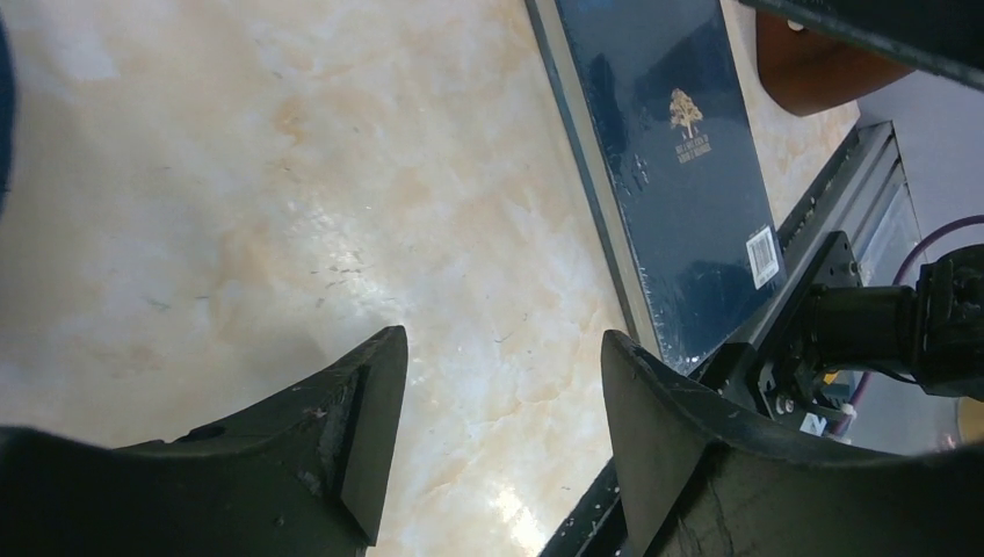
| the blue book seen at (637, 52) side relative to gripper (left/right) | right |
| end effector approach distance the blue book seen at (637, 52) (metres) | 0.169 |
